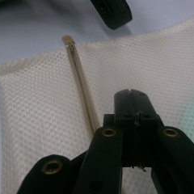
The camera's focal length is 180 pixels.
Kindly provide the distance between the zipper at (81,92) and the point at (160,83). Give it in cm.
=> Roughly 7.8 cm
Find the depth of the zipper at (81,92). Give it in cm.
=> Roughly 16.4 cm
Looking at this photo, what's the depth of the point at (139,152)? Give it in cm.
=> Roughly 7.6 cm
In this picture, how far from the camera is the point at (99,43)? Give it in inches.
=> Roughly 7.7 in
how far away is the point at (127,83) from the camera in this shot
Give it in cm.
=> Roughly 17.2 cm
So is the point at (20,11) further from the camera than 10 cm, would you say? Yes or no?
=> Yes
